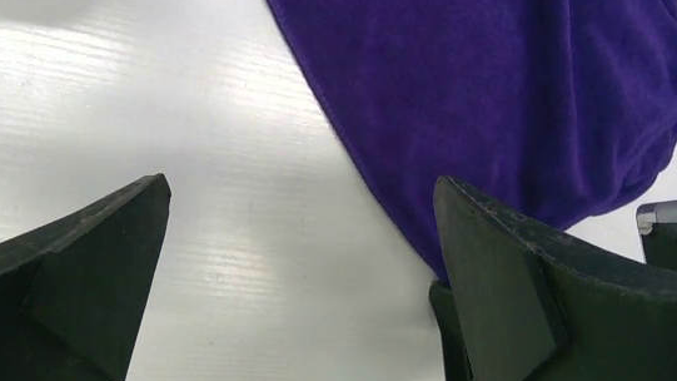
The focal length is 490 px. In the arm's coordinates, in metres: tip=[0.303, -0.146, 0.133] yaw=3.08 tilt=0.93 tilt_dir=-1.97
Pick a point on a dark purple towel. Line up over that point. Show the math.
Dark purple towel: pixel (487, 34)
Where the gripper would land: (215, 156)
Offset right in the picture ≈ 0.182 m
Offset up in the picture ≈ 0.075 m
Picture right, in the arm's axes = (cos(yaw), sin(yaw)) = (cos(3.08), sin(3.08)) = (-0.998, 0.062)
Picture up, in the arm's axes = (-sin(yaw), cos(yaw)) = (-0.062, -0.998)
Move = offset right × picture right + offset up × picture up = 0.182 × (-0.998, 0.062) + 0.075 × (-0.062, -0.998) = (-0.186, -0.064) m
New position = tip + move = (0.303, -0.146) + (-0.186, -0.064) = (0.117, -0.210) m
Length of the move = √((-0.186)² + (-0.064)²) = 0.197 m
Lined up before the move (within 0.02 m)? 0.197 ≥ 0.02, so no
